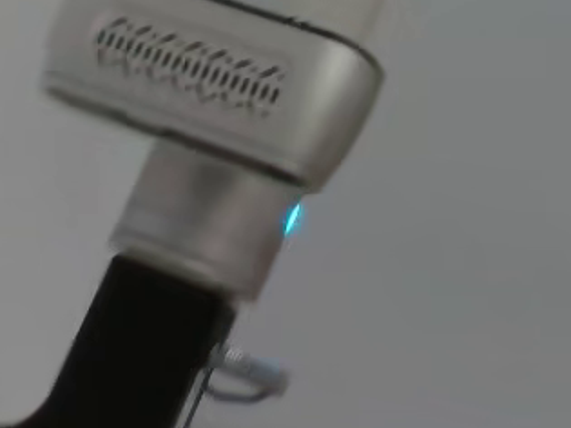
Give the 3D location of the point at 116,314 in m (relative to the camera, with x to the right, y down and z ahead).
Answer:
(-0.059, 0.035, 0.391)

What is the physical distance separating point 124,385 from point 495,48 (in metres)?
0.615

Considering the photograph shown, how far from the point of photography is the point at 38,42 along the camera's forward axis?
72.9 centimetres

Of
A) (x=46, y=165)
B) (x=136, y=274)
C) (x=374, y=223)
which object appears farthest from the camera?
(x=374, y=223)

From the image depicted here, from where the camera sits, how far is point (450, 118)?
3.064 ft

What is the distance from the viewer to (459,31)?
931 mm

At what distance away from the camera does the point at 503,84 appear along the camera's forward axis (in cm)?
92.4

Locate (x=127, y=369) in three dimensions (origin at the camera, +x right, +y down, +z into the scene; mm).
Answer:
(-55, 54, 391)

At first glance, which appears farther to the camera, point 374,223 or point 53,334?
point 374,223

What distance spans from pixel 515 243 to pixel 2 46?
17.91 inches

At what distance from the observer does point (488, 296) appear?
0.928 m

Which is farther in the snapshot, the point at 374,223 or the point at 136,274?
the point at 374,223

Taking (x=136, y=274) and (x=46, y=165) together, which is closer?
(x=136, y=274)

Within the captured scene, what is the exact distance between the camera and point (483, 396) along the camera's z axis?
0.929m

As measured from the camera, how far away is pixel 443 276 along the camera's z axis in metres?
0.936

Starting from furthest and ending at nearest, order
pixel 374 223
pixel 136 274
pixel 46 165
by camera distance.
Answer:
pixel 374 223
pixel 46 165
pixel 136 274

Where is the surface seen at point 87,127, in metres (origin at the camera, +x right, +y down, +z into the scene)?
(-0.145, -0.063, 0.808)

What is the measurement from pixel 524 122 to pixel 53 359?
42.5cm

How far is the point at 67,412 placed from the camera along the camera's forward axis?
395mm

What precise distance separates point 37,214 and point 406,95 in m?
0.343

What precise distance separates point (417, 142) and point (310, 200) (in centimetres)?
10.6

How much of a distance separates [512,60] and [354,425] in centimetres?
33.6

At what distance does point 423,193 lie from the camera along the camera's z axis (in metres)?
0.939
